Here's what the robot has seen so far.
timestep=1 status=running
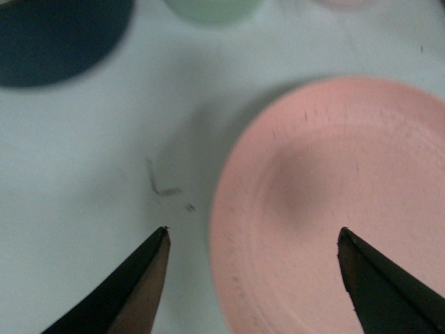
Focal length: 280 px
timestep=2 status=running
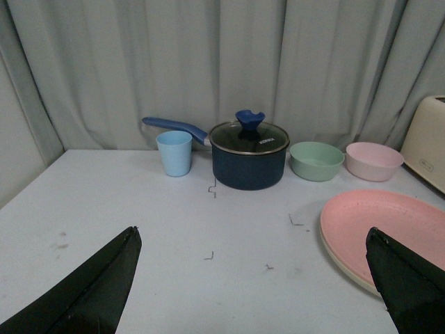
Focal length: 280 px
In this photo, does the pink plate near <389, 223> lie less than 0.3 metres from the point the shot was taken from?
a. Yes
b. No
b.

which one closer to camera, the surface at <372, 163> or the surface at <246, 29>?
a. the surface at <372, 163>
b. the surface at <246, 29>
b.

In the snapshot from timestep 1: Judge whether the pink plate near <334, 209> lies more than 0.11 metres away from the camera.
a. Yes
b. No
a.

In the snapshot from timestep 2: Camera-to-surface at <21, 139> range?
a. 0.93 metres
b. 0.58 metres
b.

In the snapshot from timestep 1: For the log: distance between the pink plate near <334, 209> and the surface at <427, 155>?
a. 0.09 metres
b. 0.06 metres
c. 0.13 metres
a.

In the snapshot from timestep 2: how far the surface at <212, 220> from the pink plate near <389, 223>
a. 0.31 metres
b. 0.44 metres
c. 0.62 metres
a.

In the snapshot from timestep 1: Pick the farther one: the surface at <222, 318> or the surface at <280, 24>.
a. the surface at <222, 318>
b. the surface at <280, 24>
b.

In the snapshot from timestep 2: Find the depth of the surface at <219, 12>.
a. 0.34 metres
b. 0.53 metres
b.

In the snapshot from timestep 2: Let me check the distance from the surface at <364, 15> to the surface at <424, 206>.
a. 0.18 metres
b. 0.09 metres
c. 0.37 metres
c.

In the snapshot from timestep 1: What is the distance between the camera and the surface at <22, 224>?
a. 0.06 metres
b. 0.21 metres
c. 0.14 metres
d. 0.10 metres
b.

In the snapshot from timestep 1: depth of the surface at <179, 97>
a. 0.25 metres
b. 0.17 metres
a.

